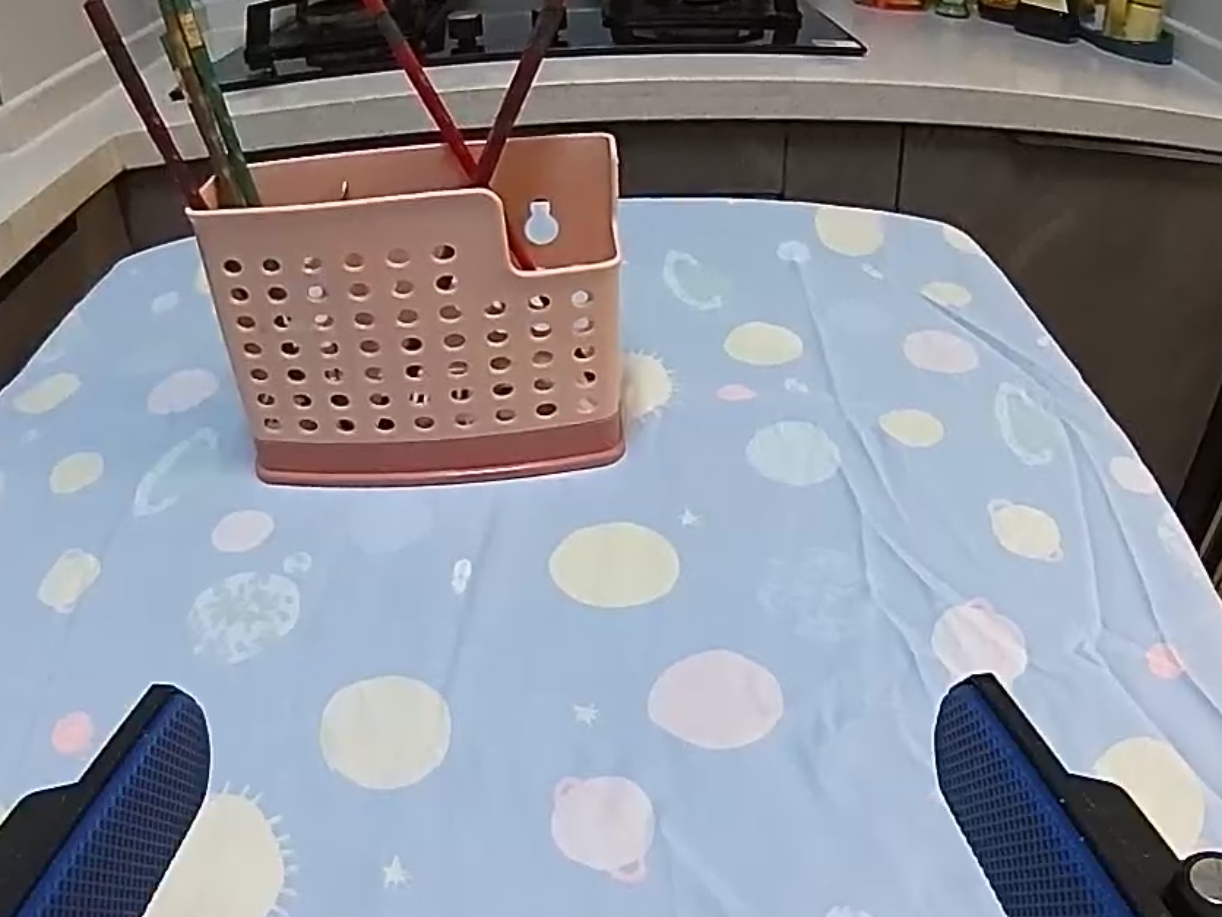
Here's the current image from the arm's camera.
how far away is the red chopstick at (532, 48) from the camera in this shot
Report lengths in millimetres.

Roughly 362 millimetres.

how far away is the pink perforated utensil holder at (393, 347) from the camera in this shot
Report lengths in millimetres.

Roughly 389 millimetres.

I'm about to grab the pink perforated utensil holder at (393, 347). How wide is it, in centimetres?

It measures about 17.7 centimetres.

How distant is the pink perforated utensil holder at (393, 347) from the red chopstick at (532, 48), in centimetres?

Around 14.3 centimetres, point to point.

